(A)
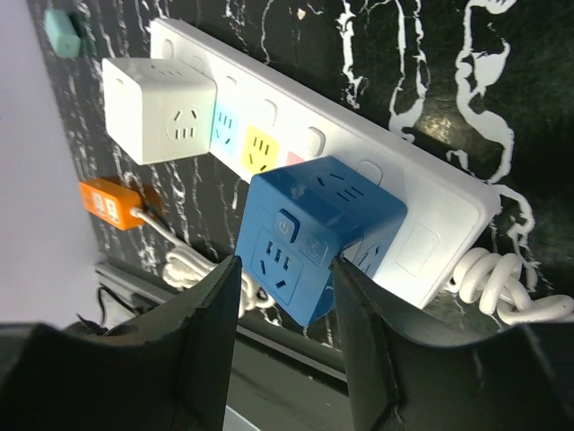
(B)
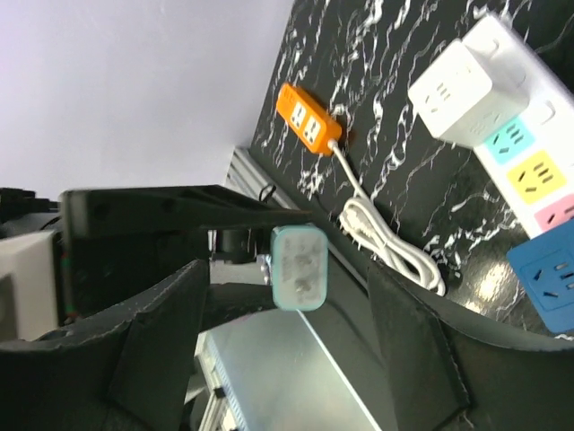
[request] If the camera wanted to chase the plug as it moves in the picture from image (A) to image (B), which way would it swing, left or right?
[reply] right
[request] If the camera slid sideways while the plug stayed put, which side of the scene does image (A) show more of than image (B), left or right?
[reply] right
